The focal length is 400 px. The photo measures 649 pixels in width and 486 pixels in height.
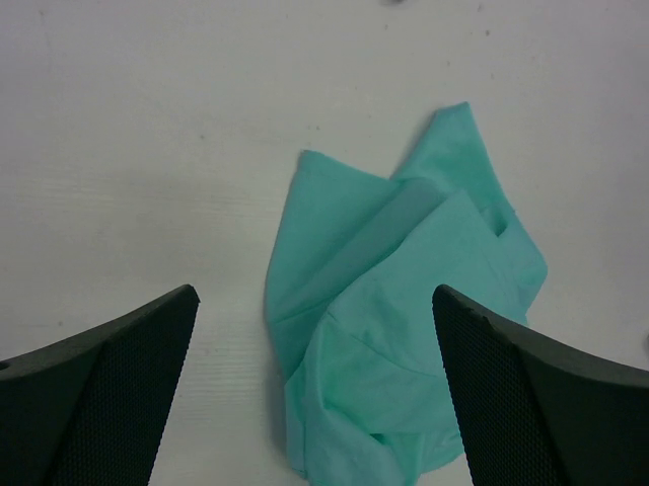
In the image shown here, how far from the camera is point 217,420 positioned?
290 millimetres

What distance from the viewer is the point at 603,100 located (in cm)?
49.8

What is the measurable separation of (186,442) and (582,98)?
1.842 ft

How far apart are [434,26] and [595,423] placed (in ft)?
1.368

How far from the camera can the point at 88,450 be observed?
3.25 inches

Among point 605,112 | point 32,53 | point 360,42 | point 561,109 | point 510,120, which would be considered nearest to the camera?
point 32,53

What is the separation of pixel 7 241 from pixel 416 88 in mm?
348

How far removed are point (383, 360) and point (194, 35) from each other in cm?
28.0

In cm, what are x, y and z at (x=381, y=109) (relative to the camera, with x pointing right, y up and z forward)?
(4.7, 12.5, 36.1)

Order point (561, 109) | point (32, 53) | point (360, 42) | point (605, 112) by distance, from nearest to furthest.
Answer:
1. point (32, 53)
2. point (360, 42)
3. point (561, 109)
4. point (605, 112)

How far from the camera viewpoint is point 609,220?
49.1 centimetres

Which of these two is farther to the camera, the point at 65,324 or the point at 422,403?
the point at 422,403

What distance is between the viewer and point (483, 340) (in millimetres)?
103

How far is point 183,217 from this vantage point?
288mm

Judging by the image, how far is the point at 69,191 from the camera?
0.260m

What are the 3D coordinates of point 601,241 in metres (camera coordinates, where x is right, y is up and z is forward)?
(0.334, 0.006, 0.482)

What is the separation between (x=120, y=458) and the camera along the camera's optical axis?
9.5cm

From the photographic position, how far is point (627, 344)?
1.611 feet

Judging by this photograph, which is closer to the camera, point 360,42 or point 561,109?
point 360,42

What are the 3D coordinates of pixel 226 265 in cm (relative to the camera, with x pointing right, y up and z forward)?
(-7.9, -1.5, 29.9)

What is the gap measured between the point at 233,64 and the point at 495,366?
0.976ft

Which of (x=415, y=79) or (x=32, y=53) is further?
(x=415, y=79)

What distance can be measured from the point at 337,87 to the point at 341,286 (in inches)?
7.05
